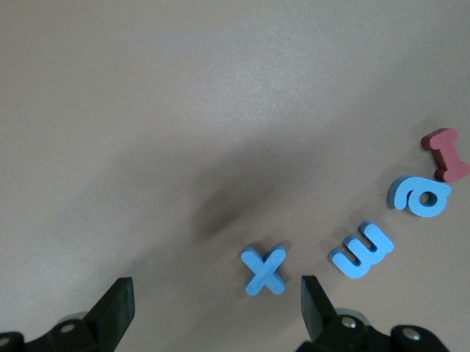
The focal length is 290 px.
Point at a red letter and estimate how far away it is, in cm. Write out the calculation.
Position in the image: (439, 141)
Opposite edges: (436, 131), (457, 180)
Apparent size = √((457 - 436)² + (180 - 131)²) = 53 px
Physical size ≈ 3.4 cm
Distance = focal length × physical size / apparent size = 290 × 3.4 / 53 = 18.6 cm
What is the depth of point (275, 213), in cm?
18.6
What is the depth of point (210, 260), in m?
0.19
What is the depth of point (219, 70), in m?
0.17
